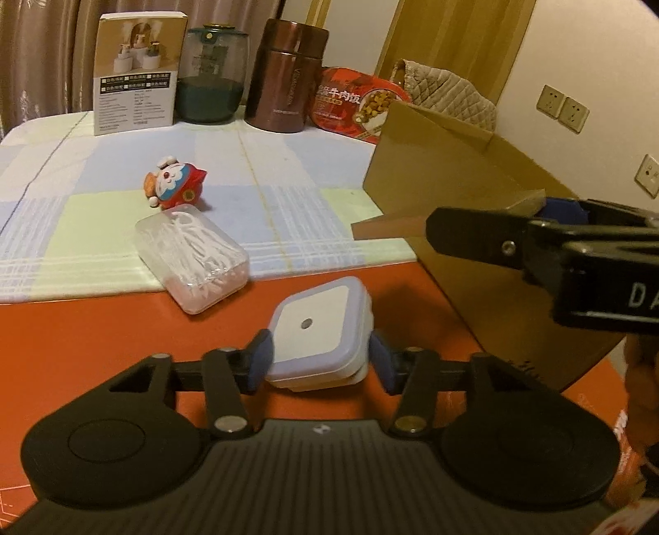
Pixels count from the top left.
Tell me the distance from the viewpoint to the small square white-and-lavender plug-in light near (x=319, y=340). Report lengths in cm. 14.1 cm
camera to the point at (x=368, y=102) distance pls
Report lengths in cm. 52.4 cm
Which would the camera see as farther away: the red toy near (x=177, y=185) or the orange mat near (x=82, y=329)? the red toy
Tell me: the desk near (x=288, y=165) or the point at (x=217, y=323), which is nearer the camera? the point at (x=217, y=323)
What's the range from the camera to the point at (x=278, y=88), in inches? 17.2 in
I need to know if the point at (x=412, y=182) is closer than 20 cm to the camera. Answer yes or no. no
